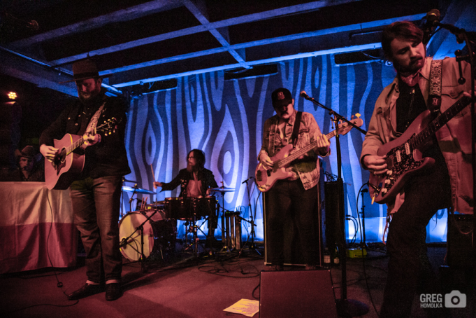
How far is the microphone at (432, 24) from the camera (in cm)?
147.1
